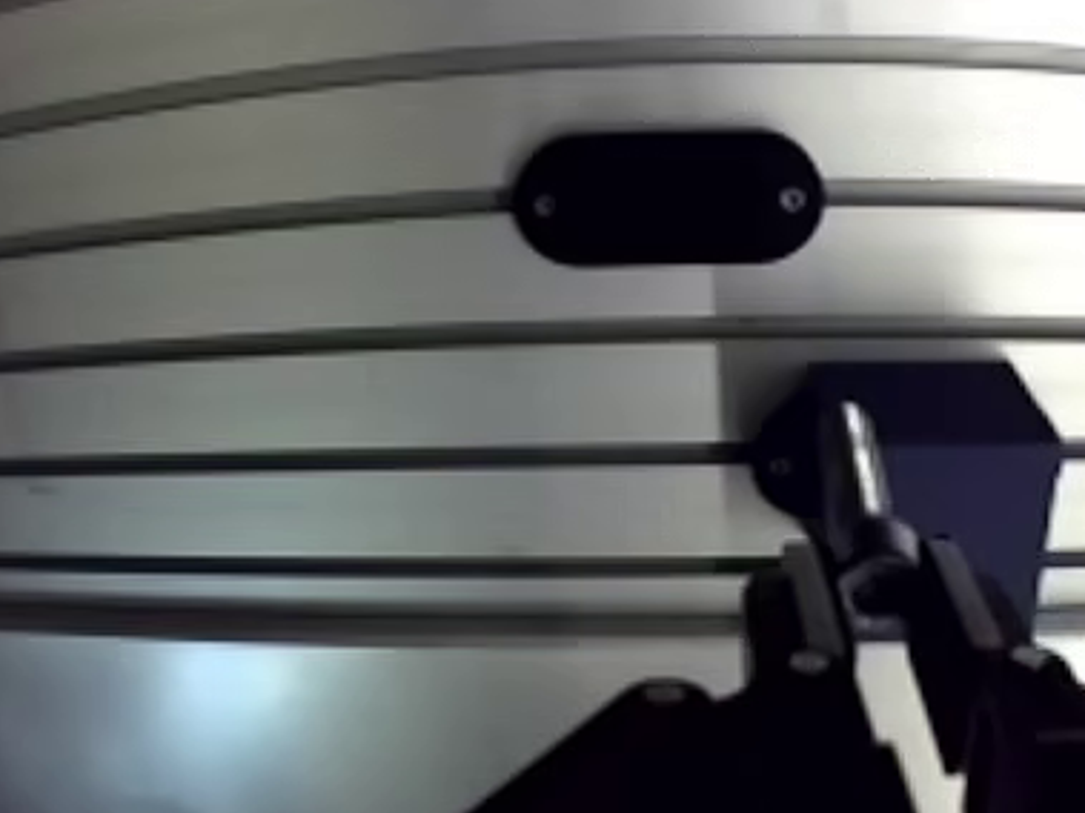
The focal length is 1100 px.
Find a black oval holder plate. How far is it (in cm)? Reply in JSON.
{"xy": [631, 196], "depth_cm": 35.8}
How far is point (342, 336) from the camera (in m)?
0.402
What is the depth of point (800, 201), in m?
0.357
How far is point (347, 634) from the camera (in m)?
0.451
